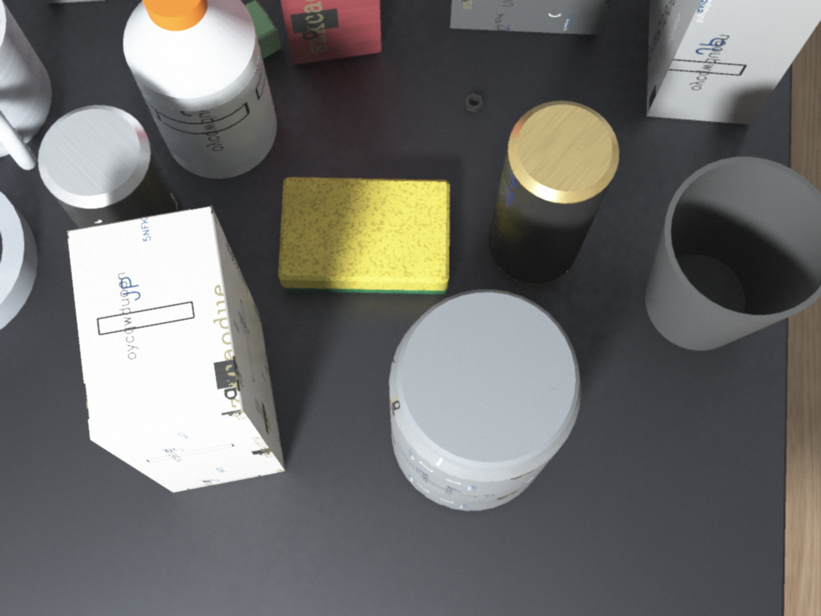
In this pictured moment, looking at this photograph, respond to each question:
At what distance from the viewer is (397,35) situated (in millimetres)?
694

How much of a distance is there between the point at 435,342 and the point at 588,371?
17.1cm

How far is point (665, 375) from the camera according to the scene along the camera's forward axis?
633 millimetres

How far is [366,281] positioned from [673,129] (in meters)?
0.21

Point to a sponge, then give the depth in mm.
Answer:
(365, 235), 630 mm

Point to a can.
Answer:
(104, 168)

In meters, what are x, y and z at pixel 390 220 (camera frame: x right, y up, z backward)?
(-0.011, 0.050, -0.633)

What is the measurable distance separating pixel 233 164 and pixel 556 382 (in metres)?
0.26

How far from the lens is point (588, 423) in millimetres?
625

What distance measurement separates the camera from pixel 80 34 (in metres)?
0.69

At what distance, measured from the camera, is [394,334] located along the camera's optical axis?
0.64m

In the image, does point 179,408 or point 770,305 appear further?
point 770,305

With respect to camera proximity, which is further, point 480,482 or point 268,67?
point 268,67

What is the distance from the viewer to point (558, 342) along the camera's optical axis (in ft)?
1.61

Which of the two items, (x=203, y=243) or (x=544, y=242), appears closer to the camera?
(x=203, y=243)

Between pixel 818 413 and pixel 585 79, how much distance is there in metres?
0.74

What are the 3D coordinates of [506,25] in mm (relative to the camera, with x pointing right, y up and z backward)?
(59, 175, -688)

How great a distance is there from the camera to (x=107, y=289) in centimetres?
46.7

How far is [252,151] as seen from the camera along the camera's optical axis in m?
0.65
